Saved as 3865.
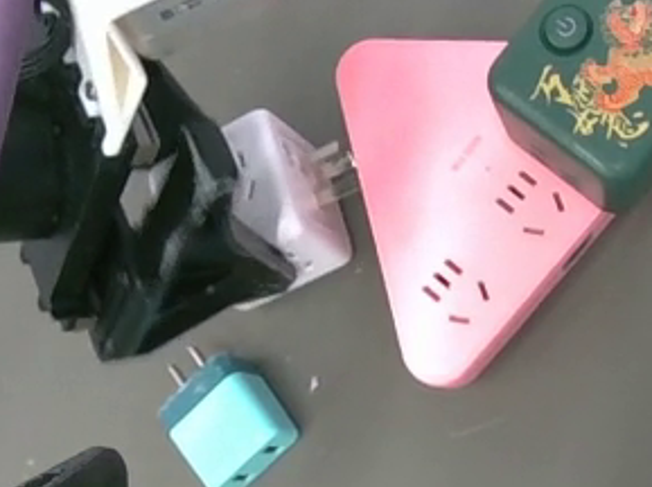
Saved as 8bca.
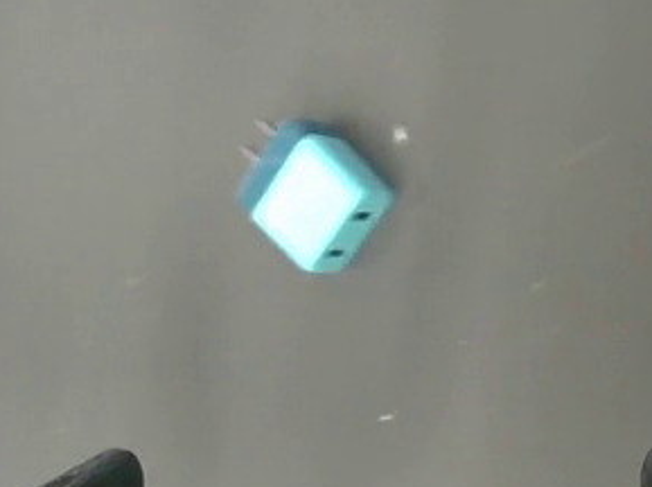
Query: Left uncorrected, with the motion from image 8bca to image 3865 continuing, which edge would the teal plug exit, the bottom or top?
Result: bottom
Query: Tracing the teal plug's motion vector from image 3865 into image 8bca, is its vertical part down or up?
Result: up
